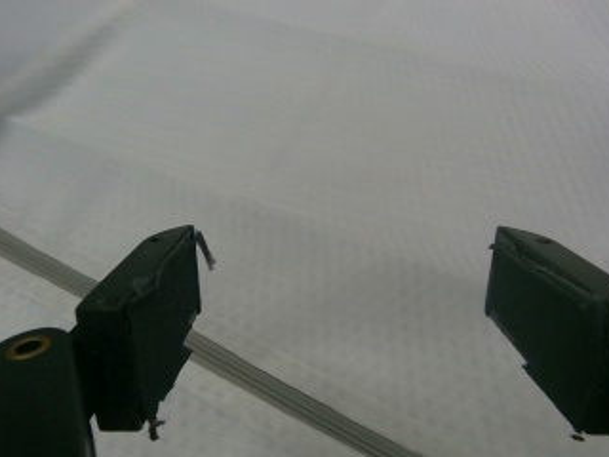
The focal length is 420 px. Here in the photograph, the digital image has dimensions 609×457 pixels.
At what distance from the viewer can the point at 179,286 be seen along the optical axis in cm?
8.7

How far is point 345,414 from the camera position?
0.539 feet

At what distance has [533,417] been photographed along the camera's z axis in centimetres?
16.1

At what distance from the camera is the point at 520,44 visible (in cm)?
28.0

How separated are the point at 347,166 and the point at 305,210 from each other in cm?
3.8

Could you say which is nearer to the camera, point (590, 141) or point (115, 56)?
point (590, 141)

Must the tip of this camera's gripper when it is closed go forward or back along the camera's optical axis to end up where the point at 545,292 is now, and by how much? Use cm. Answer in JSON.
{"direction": "back", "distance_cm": 3.5}

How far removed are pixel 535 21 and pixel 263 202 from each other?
0.241 m

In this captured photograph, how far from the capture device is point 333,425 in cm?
16.2

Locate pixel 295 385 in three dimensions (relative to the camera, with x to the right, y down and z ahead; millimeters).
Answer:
(-3, 65, 170)

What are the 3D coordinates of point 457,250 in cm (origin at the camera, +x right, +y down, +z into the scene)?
(7.5, 1.1, 20.1)

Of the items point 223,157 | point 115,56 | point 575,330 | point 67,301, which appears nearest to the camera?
point 575,330

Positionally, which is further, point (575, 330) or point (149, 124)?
point (149, 124)

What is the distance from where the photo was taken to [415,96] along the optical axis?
25.9 centimetres

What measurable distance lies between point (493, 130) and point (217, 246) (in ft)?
0.561

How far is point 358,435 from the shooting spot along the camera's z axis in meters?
0.160

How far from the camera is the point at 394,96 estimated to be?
10.24 inches

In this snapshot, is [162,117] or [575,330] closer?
[575,330]

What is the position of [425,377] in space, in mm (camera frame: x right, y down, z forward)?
(50, 62, 171)

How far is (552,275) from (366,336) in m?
0.113

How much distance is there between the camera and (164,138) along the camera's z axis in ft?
0.826

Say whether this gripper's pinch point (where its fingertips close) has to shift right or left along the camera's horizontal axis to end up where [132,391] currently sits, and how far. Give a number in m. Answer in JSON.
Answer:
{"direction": "left", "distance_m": 0.039}

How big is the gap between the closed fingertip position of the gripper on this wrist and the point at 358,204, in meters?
0.110

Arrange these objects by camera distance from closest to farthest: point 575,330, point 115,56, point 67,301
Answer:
point 575,330
point 67,301
point 115,56

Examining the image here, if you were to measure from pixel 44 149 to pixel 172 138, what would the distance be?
0.078m

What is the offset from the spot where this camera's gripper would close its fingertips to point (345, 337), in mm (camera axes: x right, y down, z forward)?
(8, 42, 69)

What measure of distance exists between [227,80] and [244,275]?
148 mm
